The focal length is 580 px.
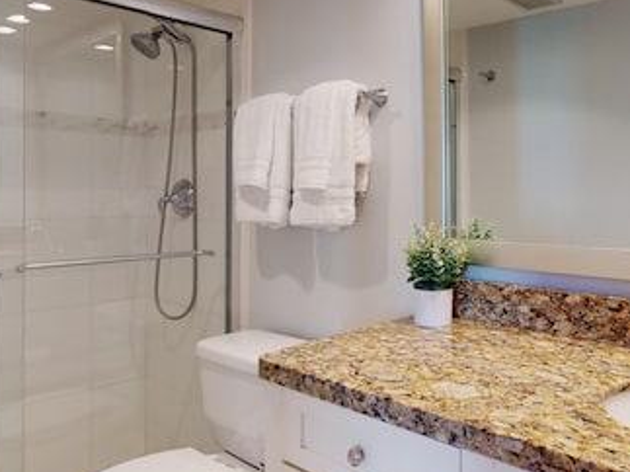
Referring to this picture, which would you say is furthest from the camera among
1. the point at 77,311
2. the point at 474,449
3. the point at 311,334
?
the point at 77,311

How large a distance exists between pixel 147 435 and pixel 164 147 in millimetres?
1171

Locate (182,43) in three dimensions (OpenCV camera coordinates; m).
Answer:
(-0.47, -0.71, 2.20)

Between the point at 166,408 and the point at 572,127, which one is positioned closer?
the point at 572,127

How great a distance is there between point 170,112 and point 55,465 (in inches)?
53.9

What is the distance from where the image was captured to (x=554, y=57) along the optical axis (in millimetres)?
1295

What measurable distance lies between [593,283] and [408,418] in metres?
0.61

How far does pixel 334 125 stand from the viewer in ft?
5.35

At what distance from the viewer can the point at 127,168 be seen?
238cm

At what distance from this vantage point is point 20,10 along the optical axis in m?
2.00

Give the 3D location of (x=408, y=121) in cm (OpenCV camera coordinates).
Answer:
(27, -32, 160)

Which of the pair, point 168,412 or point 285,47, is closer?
point 285,47

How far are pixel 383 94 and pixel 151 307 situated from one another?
137 cm

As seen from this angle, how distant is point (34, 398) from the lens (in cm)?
233

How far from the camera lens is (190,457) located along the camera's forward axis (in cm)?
183

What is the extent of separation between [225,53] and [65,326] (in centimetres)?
118

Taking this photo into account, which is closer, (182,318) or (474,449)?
(474,449)

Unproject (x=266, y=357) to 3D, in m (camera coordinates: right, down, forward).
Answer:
(-0.09, 0.24, 1.19)

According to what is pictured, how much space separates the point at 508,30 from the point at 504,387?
903 mm

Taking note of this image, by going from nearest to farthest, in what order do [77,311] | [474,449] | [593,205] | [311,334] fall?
[474,449] < [593,205] < [311,334] < [77,311]

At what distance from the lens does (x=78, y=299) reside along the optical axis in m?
2.38

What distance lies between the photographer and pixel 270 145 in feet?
5.92

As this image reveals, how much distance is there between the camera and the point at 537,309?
1306 millimetres
